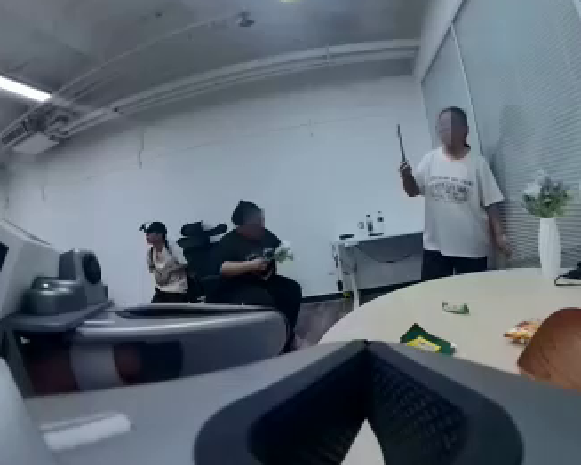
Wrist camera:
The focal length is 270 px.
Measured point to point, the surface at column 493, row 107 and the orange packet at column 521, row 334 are 144.3cm apart.
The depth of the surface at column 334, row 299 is 303.8cm.
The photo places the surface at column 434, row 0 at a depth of 155.4cm.
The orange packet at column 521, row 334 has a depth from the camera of 38.6cm.
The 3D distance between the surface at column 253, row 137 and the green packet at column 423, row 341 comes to 313.9cm.
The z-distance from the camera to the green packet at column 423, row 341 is 51.4cm.
